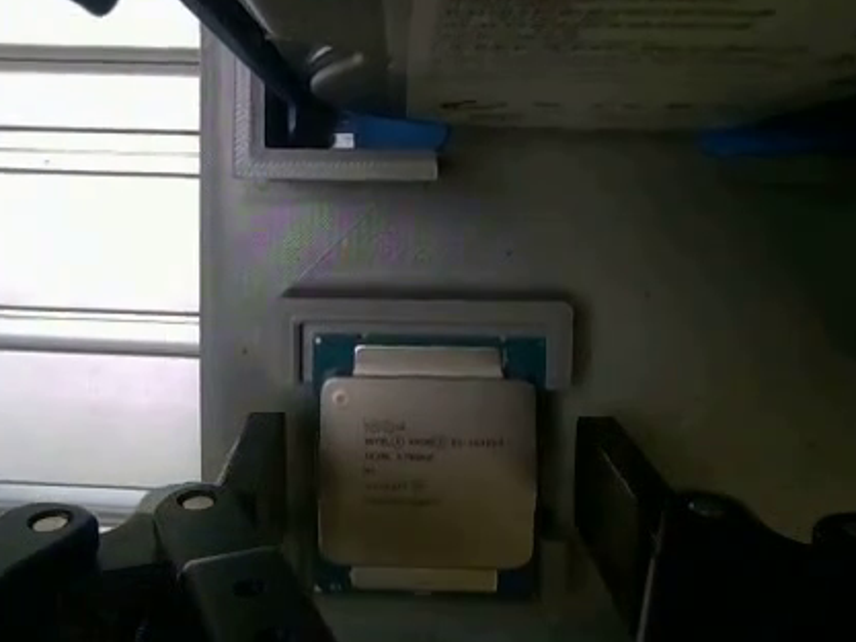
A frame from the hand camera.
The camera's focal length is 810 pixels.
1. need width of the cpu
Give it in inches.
Approximately 1.7 inches
